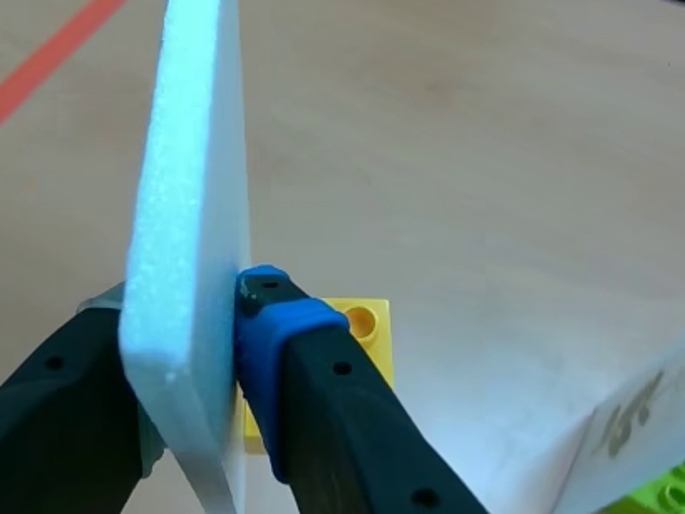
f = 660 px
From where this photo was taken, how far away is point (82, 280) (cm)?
~29.6 cm.
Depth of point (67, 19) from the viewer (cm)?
~41.1 cm.
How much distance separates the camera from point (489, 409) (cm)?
~28.8 cm.
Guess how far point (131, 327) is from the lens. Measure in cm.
~6.6 cm.
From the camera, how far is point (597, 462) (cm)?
~25.0 cm.
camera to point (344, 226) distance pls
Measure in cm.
~33.8 cm.
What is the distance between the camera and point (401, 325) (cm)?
~30.7 cm.
